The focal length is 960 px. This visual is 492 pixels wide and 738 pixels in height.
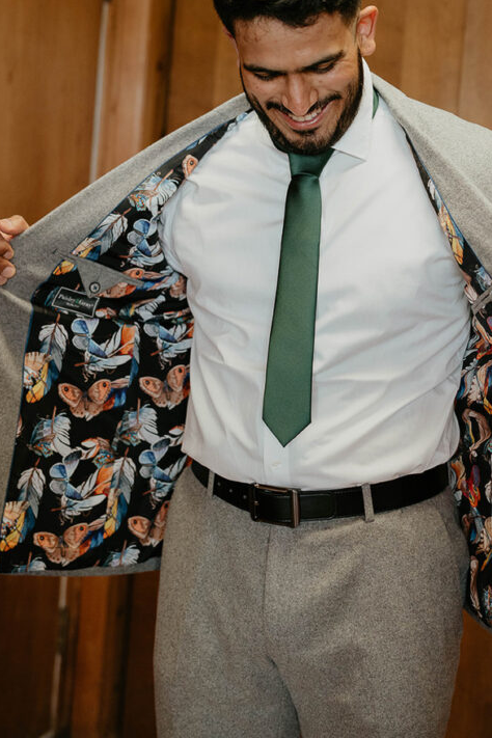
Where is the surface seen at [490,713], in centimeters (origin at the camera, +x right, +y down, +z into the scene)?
(58, 82, 230)

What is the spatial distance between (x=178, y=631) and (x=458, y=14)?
1.55 meters

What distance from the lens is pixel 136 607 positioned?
2679 millimetres

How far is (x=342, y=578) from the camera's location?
4.40 ft

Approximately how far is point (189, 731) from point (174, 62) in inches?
67.6

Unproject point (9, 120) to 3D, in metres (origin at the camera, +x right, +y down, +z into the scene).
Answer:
(-0.55, -0.58, 2.24)

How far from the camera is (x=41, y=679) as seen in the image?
2.65 meters

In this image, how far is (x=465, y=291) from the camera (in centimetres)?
137

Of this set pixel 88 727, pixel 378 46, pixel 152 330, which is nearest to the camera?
pixel 152 330

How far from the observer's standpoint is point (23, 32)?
2227 millimetres

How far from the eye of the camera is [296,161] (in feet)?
4.56

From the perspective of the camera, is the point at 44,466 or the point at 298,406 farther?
the point at 44,466

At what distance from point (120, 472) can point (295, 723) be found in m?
0.52

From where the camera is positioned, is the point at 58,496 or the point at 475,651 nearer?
the point at 58,496

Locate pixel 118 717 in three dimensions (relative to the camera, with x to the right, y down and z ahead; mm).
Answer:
(-355, 976, 2748)

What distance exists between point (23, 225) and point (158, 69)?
111cm

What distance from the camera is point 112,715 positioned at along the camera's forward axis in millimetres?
2730

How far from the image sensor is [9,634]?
2494mm

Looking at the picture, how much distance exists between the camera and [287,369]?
1331mm

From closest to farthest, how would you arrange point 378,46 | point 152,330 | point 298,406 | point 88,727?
point 298,406 → point 152,330 → point 378,46 → point 88,727

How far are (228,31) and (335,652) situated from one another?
881 mm

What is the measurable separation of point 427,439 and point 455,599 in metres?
0.25
